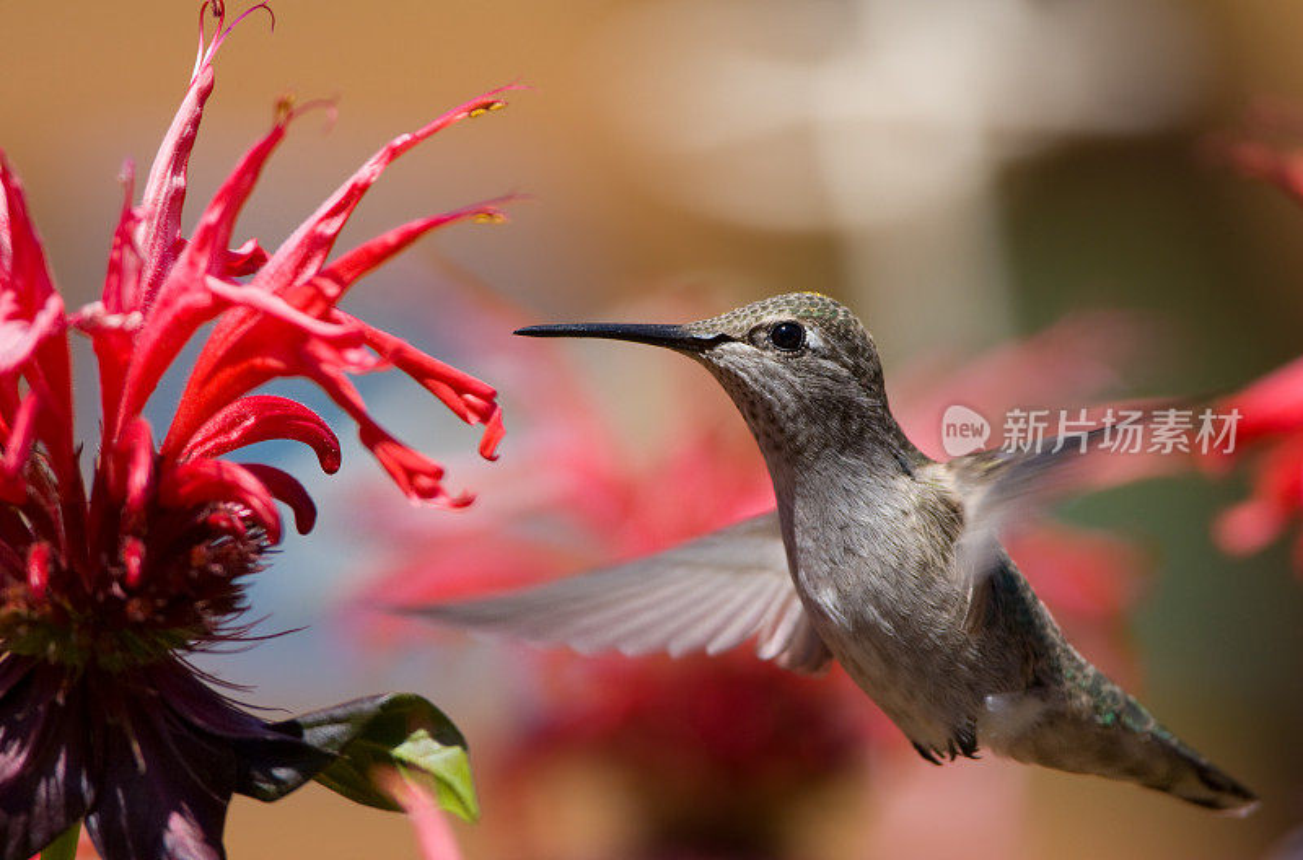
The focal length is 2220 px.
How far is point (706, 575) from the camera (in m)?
0.266
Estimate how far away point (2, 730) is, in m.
0.204
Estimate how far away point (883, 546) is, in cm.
24.4
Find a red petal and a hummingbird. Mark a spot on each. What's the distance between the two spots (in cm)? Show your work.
Red petal: at (189, 277), depth: about 21.0 cm
Hummingbird: at (862, 567), depth: about 24.2 cm
Offset in the image plane: about 7.3 cm
Depth offset = 24.2 - 21.0 = 3.2 cm
Total distance = sqrt(offset in the image plane^2 + depth offset^2) = sqrt(7.3^2 + 3.2^2) = 8.0 cm
